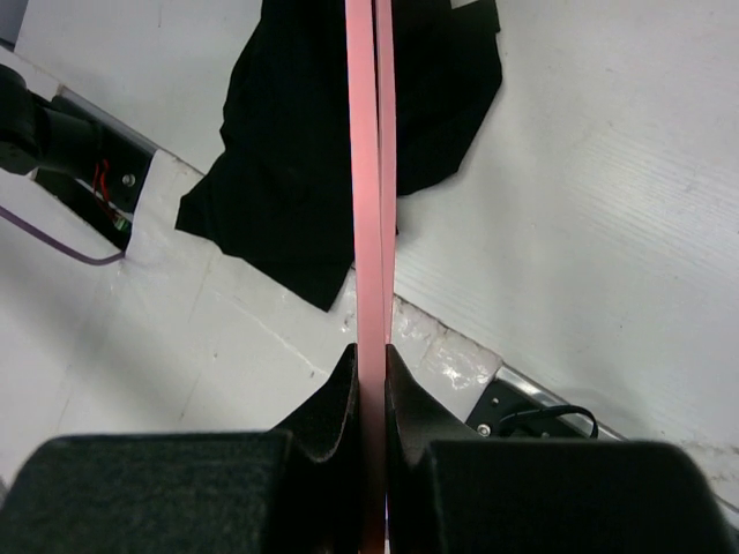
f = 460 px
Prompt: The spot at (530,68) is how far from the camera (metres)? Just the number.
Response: 0.326

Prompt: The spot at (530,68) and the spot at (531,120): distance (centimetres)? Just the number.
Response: 3.8

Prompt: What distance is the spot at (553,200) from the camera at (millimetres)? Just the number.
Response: 320

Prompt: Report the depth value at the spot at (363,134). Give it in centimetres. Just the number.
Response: 11.1

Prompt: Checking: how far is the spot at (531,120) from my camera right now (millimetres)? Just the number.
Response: 326

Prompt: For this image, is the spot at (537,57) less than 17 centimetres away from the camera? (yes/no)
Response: No

